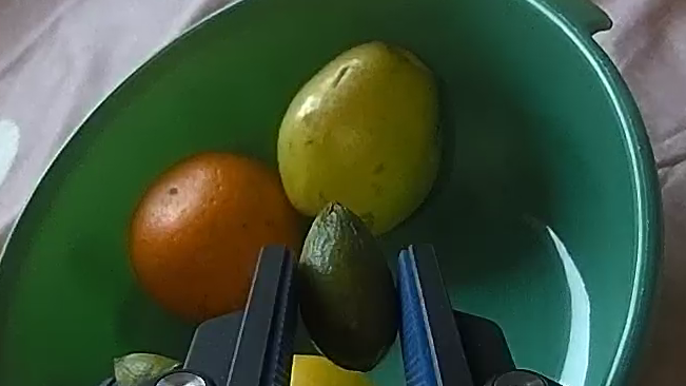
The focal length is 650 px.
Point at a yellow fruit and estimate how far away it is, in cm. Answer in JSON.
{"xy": [359, 134], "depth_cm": 19.6}
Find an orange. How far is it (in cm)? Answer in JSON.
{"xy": [213, 211], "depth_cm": 20.3}
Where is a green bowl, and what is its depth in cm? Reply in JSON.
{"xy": [541, 215], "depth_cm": 18.7}
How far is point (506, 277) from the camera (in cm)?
18.7
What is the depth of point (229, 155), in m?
0.220
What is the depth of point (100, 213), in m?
0.221
